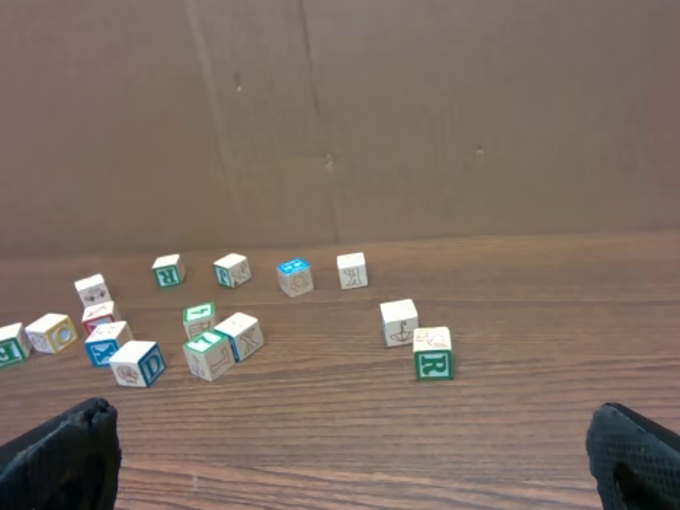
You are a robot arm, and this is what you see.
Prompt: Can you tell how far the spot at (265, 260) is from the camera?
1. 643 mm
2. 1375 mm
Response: 1

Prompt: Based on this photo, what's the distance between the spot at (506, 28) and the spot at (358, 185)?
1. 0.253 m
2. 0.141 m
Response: 1

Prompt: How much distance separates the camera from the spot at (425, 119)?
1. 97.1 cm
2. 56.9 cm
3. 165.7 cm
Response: 2

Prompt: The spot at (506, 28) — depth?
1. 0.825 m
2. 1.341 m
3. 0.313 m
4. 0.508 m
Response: 4

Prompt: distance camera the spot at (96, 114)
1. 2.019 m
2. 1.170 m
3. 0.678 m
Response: 3

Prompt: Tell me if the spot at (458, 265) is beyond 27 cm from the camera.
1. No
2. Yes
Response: 2

